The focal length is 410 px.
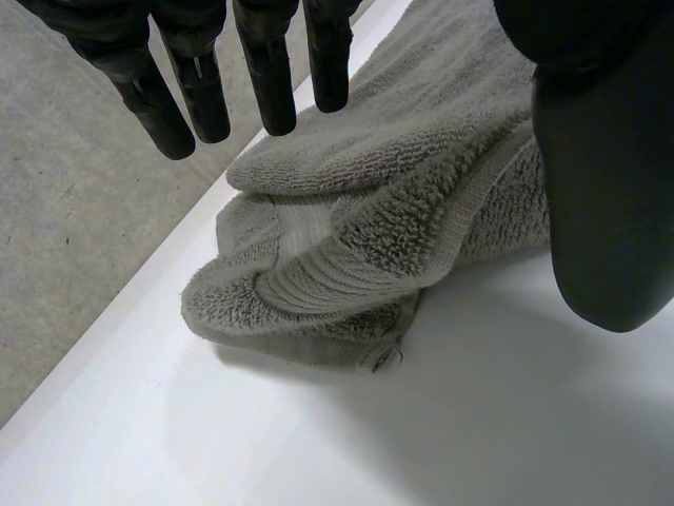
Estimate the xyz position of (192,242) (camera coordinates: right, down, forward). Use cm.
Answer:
(-18.0, -1.7, 50.9)

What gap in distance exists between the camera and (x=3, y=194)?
0.54 m

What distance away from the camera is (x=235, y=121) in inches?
27.45

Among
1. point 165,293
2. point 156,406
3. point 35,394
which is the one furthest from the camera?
point 35,394

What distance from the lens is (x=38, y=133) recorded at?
54.9 cm

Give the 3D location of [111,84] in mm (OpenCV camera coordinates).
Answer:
(-327, -247, 590)

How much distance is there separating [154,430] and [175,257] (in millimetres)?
299

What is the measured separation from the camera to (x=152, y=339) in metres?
0.37

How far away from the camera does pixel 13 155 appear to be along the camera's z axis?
0.54 metres

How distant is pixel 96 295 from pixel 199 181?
0.762 ft

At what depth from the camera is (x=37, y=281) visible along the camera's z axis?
0.57 metres

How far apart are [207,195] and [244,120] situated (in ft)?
0.51

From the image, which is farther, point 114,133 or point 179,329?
point 114,133

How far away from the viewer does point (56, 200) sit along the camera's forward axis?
568mm

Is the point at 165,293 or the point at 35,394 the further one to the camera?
the point at 35,394

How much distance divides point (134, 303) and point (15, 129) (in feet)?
0.93

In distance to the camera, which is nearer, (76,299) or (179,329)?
(179,329)

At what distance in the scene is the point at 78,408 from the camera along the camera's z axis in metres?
0.38

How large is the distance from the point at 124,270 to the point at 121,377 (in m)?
0.31

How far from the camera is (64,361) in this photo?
22.27 inches

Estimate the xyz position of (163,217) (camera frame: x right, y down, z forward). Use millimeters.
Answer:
(-274, -61, 649)

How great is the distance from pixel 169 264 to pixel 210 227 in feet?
0.24

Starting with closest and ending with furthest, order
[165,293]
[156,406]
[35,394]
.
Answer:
[156,406] → [165,293] → [35,394]
